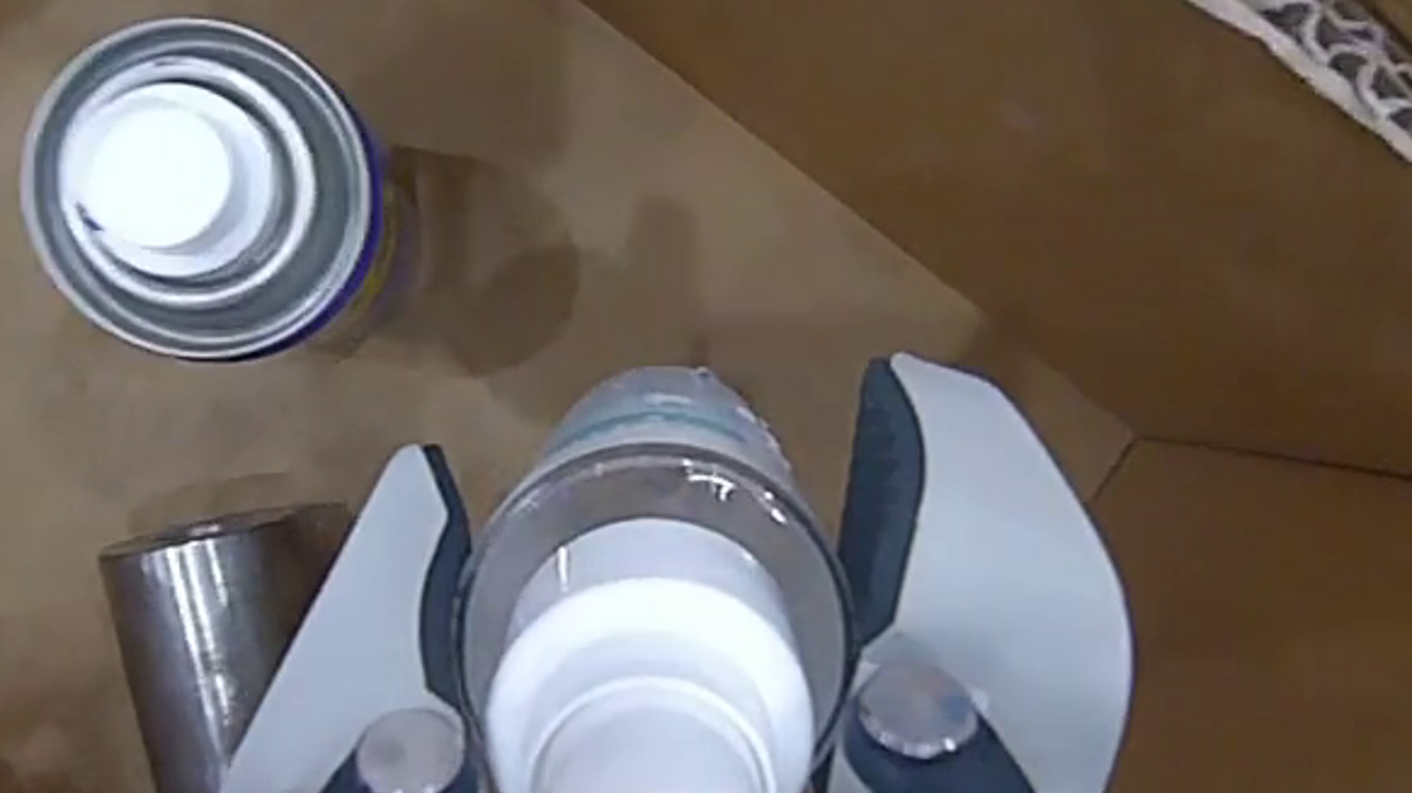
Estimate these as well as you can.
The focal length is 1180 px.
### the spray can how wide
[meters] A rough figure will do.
0.04 metres

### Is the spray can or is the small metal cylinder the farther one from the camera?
the small metal cylinder

